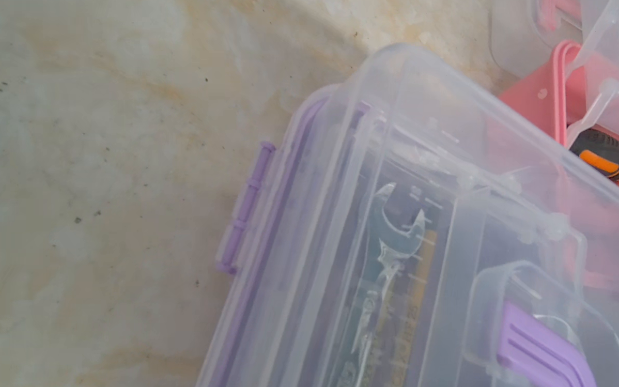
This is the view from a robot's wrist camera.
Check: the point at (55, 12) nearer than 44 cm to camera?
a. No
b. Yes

b.

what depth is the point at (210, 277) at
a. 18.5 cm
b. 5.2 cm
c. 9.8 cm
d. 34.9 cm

a.

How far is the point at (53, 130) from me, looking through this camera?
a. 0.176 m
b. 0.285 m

a.

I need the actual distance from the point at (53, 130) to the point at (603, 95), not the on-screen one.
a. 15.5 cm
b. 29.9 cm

b.

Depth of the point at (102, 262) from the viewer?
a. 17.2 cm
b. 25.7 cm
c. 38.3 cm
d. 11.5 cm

a.

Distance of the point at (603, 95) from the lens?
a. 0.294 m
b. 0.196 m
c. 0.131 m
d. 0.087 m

b.

